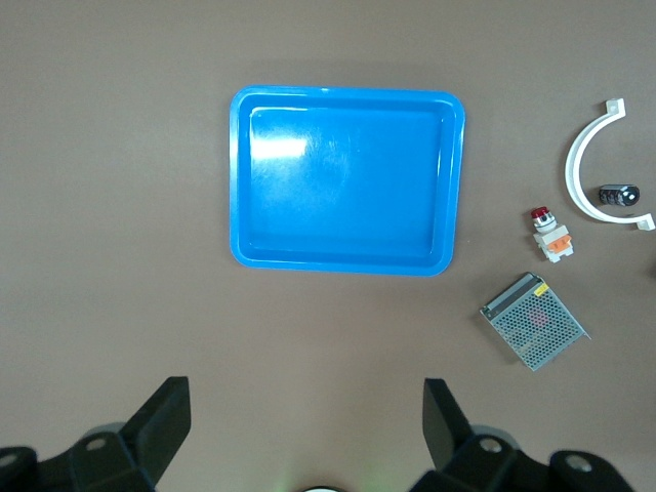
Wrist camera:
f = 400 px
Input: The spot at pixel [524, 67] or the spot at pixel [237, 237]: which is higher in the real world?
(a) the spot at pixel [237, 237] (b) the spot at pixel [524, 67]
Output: a
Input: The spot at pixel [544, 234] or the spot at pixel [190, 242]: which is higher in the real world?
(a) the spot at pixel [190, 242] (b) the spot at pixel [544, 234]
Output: b
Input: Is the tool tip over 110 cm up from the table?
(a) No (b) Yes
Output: a
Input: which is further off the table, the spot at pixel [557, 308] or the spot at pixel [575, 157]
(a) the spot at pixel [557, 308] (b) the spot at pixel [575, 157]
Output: a
